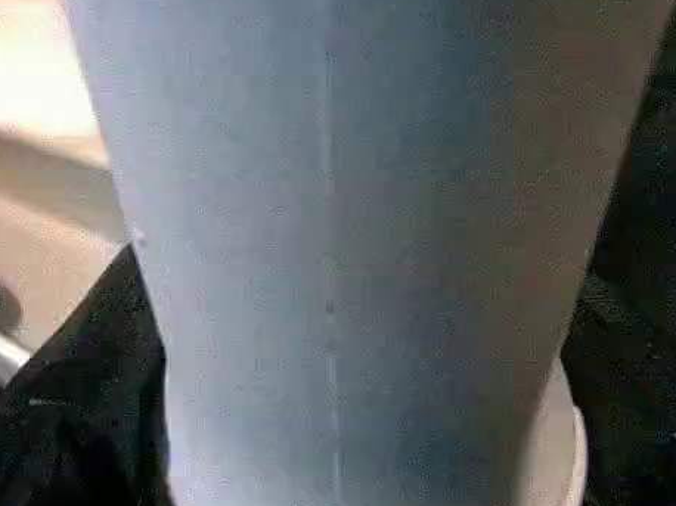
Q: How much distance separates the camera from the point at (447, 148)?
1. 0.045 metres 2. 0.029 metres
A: 1
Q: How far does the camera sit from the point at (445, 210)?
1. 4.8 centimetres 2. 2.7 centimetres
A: 1
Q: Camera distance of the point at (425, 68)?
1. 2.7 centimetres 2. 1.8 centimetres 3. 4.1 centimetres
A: 3
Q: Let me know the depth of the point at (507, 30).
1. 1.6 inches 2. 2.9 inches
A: 1
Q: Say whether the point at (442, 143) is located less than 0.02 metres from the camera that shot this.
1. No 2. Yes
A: 1
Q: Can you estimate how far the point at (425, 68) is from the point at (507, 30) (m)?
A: 0.006 metres
